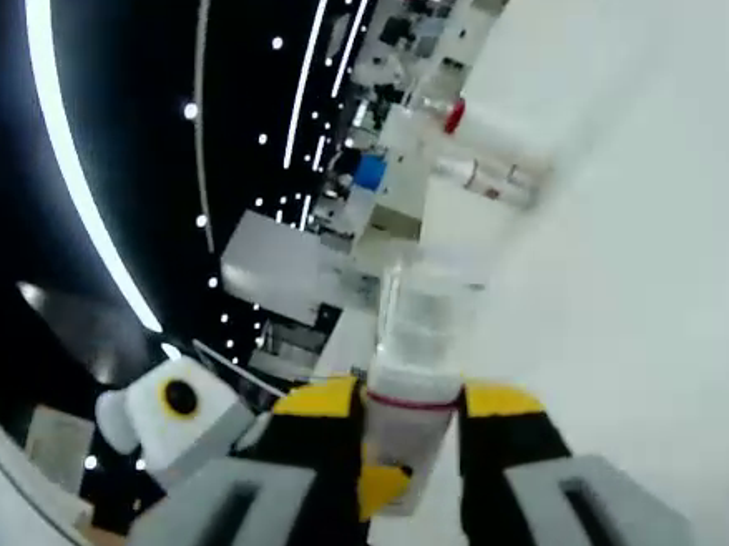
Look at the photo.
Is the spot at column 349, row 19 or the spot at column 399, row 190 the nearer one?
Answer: the spot at column 399, row 190
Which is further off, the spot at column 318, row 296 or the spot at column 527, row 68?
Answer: the spot at column 318, row 296
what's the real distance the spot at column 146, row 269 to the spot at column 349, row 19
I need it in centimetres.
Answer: roughly 516 cm
